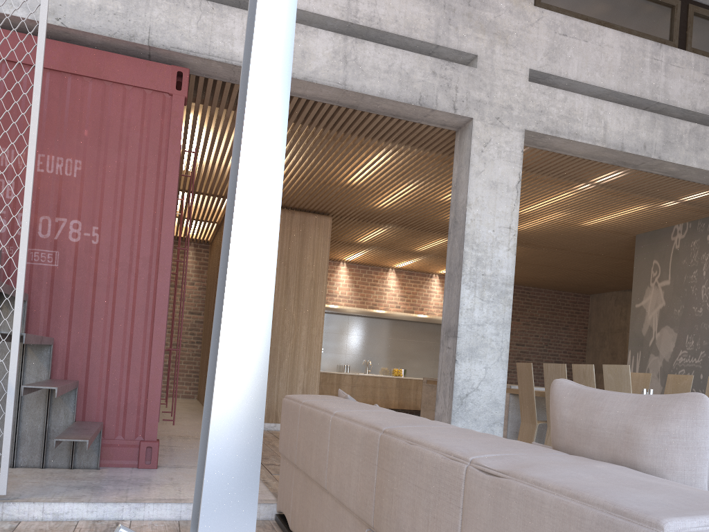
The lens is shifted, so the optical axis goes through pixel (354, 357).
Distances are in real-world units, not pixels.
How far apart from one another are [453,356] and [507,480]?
4055 mm

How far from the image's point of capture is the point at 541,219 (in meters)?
8.49

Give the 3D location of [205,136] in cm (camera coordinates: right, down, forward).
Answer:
(-154, -229, 628)

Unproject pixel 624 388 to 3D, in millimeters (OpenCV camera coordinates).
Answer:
(2321, 264, 5225)

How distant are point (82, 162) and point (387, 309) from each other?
946 centimetres

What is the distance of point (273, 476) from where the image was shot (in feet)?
17.1

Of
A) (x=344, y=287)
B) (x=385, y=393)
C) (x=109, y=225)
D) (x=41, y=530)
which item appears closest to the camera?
(x=41, y=530)

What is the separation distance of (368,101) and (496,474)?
4.50m

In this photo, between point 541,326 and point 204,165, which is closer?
point 204,165

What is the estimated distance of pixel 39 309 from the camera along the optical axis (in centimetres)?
441

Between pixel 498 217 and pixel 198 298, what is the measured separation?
26.8 ft

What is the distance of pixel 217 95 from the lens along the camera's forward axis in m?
5.29

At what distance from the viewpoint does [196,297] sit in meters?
12.3

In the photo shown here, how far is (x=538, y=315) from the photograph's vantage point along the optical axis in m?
14.7

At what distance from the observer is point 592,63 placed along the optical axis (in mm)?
5719

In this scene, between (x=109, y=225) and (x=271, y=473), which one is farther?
(x=271, y=473)

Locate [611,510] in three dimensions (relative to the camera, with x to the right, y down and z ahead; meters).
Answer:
(0.45, 0.27, 1.05)

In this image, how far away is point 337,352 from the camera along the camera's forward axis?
12.7 meters

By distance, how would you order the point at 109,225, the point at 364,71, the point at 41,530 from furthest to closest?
the point at 364,71
the point at 109,225
the point at 41,530

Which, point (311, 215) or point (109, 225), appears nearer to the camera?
point (109, 225)

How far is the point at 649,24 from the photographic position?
19.9 feet

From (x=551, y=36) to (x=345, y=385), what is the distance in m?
7.69

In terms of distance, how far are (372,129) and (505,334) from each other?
235 centimetres
